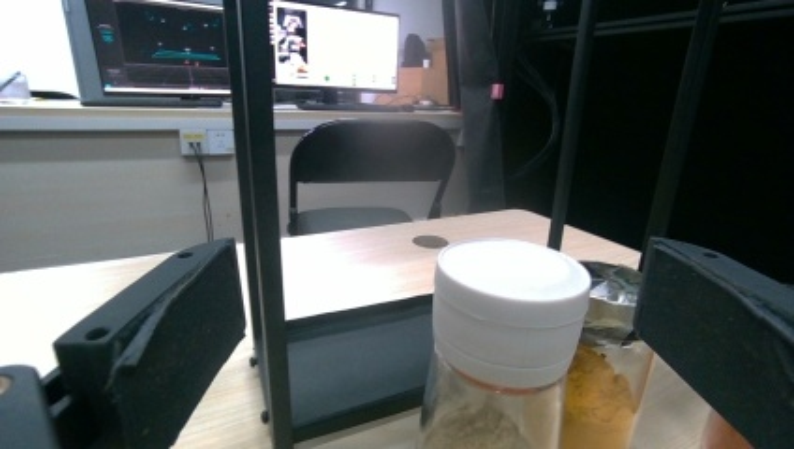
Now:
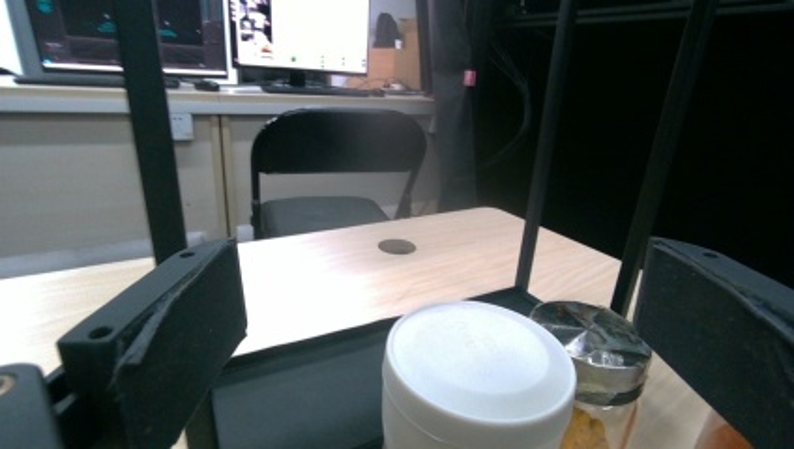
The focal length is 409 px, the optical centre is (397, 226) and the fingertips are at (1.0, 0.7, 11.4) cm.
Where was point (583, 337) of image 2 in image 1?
[603, 285]
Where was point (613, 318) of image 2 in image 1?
[631, 273]
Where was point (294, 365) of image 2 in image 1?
[345, 330]
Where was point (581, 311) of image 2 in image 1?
[602, 268]
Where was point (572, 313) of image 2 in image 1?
[594, 269]
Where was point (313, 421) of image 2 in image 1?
[363, 373]
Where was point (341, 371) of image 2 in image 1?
[385, 336]
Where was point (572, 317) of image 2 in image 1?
[594, 271]
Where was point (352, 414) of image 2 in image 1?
[397, 369]
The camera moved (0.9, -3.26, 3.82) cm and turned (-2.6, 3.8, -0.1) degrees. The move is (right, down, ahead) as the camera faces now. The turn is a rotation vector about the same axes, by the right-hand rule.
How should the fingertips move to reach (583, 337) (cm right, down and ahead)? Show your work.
In image 1: (603, 285)
Lens distortion: small
Without the rotation = (603, 285) rotated by (2.6, -3.8, 0.1) degrees = (569, 265)
Shift in y = 265 - 337 = -72 px
Pixels from centre = 265 - 226 = 39 px
Depth = (focal length * move down - pixels from centre * move ahead) / shift = (409 * (-3.26) - 39 * 3.82) / (-72) = (-1333.34 - 148.98) / (-72) = -1482.32 / (-72) = 20.6 cm
Right of the camera = (x - centre x) * depth / focal length = (583 - 397) * 20.6 / 409 = 9.4 cm
Down from the camera = (y - centre y) * depth / focal length = (337 - 226) * 20.6 / 409 = 5.6 cm
Offset = (right, down, depth) - fingertips = (9.4, 5.6, 20.6) - (1.0, 0.7, 11.4) = (8.4, 4.9, 9.2) cm
If I closed now, would that point be between the fingertips? no
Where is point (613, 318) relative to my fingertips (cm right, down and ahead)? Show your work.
In image 1: (631, 273)
Lens distortion: small
Without the rotation = (631, 273) rotated by (2.6, -3.8, 0.1) degrees = (595, 253)
Shift in y = 253 - 318 = -65 px
Pixels from centre = 253 - 226 = 27 px
Depth = (focal length * move down - pixels from centre * move ahead) / shift = (409 * (-3.26) - 27 * 3.82) / (-65) = (-1333.34 - 103.14) / (-65) = -1436.48 / (-65) = 22.1 cm
Right of the camera = (x - centre x) * depth / focal length = (613 - 397) * 22.1 / 409 = 11.7 cm
Down from the camera = (y - centre y) * depth / focal length = (318 - 226) * 22.1 / 409 = 5.0 cm
Offset = (right, down, depth) - fingertips = (11.7, 5.0, 22.1) - (1.0, 0.7, 11.4) = (10.7, 4.3, 10.7) cm
If I closed now, would that point be between the fingertips? no
